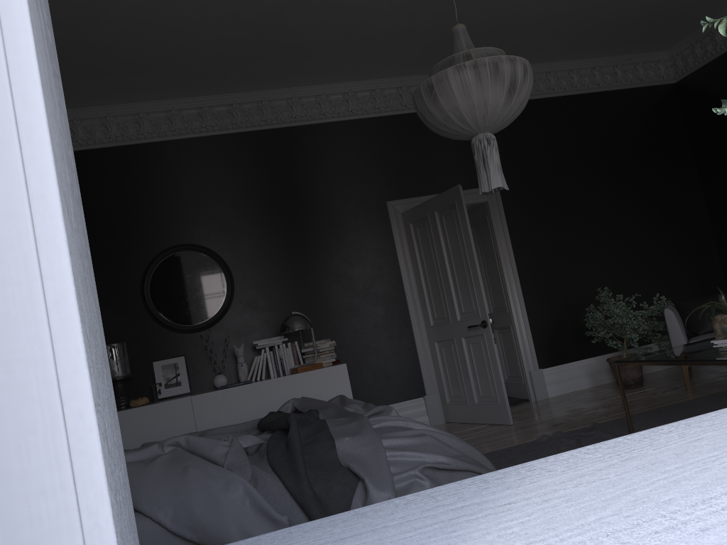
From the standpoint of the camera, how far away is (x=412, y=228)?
275 inches

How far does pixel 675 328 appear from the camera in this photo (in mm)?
5963

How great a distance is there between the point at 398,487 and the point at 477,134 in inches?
94.4

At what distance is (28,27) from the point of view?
472mm

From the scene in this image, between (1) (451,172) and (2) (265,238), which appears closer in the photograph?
(2) (265,238)

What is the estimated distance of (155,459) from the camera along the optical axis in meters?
2.87

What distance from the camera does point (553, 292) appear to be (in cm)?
741

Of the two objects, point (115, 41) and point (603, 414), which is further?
point (603, 414)

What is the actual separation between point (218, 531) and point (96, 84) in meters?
4.83

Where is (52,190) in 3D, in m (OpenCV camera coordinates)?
(-0.23, -0.07, 0.46)

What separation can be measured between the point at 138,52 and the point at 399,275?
3.40 metres

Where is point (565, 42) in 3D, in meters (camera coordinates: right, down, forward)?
(2.29, -2.75, 7.12)

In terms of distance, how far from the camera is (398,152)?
7184 mm

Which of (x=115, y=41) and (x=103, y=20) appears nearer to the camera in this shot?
(x=103, y=20)

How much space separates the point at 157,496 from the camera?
8.67 feet

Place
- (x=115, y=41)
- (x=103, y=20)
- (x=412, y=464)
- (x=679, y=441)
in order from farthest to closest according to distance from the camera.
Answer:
1. (x=115, y=41)
2. (x=103, y=20)
3. (x=412, y=464)
4. (x=679, y=441)

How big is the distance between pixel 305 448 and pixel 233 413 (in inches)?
122

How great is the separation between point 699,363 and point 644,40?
5.21m

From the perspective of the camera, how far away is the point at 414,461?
9.07 feet

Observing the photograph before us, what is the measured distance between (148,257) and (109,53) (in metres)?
1.99

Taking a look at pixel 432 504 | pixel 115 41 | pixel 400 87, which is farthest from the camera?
pixel 400 87

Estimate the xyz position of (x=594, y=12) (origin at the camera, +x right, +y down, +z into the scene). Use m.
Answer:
(2.39, -2.82, 6.50)

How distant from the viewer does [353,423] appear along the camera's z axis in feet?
10.1
